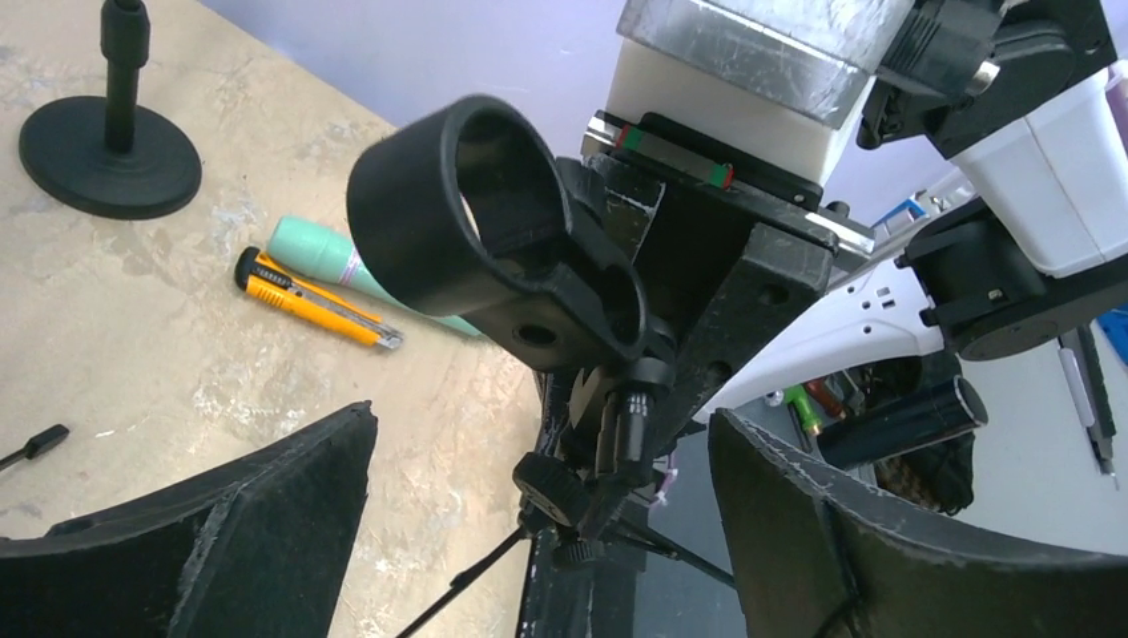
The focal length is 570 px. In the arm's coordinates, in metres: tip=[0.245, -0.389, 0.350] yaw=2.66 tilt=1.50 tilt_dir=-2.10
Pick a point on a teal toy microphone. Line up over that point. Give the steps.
Teal toy microphone: at (311, 249)
Going straight down, the gripper lands at: (276, 618)
Gap right in the picture ~ -0.058 m, ignoring height (the point only appears right of the landing spot because of the viewpoint)
Gap up in the picture ~ 0.263 m
Picture right, in the arm's axes = (cos(yaw), sin(yaw)) = (cos(2.66), sin(2.66)) = (-0.886, 0.463)
Picture up, in the arm's axes = (-sin(yaw), cos(yaw)) = (-0.463, -0.886)
Move = gap right * picture right + gap up * picture up = -0.058 * (-0.886, 0.463) + 0.263 * (-0.463, -0.886) = (-0.070, -0.260) m
Goal = tip + move = (0.245, -0.389) + (-0.070, -0.260) = (0.175, -0.649) m
Distance to move = sqrt((-0.070)**2 + (-0.260)**2) = 0.269 m
Lined up already (within 0.02 m)? 0.269 >= 0.02, so no
